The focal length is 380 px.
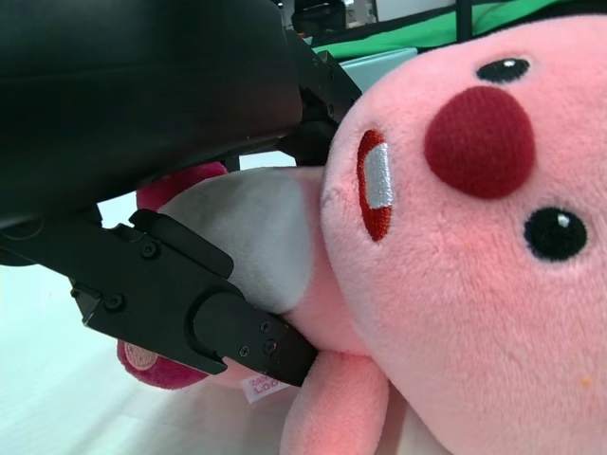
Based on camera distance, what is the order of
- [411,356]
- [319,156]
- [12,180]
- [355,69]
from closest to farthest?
[12,180]
[411,356]
[319,156]
[355,69]

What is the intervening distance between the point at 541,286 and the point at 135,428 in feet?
0.481

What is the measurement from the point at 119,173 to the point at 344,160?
49mm

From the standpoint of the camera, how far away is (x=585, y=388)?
6.2 cm

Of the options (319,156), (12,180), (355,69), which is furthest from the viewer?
(355,69)

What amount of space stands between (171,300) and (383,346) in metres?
0.049

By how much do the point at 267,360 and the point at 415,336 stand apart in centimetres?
4.2

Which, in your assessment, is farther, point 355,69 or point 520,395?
point 355,69

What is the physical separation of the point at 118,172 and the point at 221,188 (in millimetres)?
49

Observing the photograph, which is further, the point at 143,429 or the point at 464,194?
the point at 143,429

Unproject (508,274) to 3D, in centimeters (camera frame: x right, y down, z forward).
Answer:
(3.6, 0.9, 6.8)

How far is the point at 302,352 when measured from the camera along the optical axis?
106 mm

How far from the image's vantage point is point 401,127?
83 mm

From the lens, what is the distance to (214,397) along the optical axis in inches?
5.80

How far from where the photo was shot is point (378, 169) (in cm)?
8.3

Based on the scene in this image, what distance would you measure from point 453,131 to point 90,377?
185 millimetres

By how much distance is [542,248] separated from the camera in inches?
2.61

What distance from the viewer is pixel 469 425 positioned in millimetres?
74

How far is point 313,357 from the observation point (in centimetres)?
11.0

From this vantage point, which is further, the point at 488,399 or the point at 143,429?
the point at 143,429

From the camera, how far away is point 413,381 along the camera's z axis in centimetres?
8.0

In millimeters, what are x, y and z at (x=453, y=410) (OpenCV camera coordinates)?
(29, 37, 75)

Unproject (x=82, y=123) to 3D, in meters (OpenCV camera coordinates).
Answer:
(-0.036, -0.016, 0.059)
